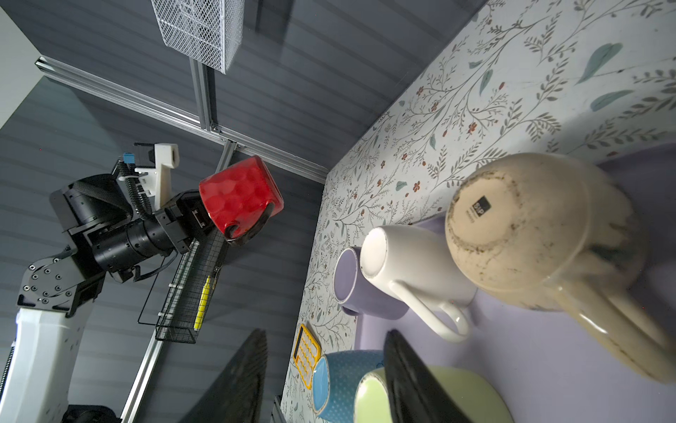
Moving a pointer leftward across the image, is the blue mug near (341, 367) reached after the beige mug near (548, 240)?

yes

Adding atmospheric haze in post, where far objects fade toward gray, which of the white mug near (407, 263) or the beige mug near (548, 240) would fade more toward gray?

the white mug

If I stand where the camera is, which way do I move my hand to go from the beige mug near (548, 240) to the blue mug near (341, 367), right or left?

left

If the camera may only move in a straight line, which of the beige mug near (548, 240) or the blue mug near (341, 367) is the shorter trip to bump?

the beige mug

